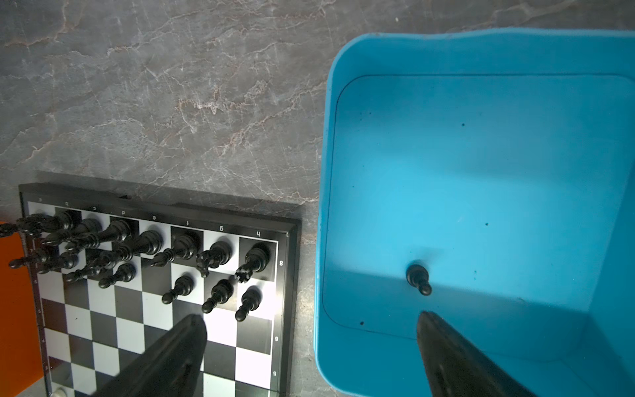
Please report the distance between the lens and pixel [235, 366]. Use millimetres. Number only. 197
Which is closer to where the photo was taken from, pixel [470, 242] or pixel [201, 111]? pixel [470, 242]
Give the depth of pixel [492, 79] relative to the camera. Use millimetres. Number only. 143
Taking depth into account, what's the distance between pixel [268, 269] and pixel [235, 366], in millimetres? Number only. 95
Could you estimate how far pixel [220, 377] is from the camera, in millimetres? Number only. 202
How far from pixel [267, 77] is pixel [492, 79], in millimetres? Number only. 154
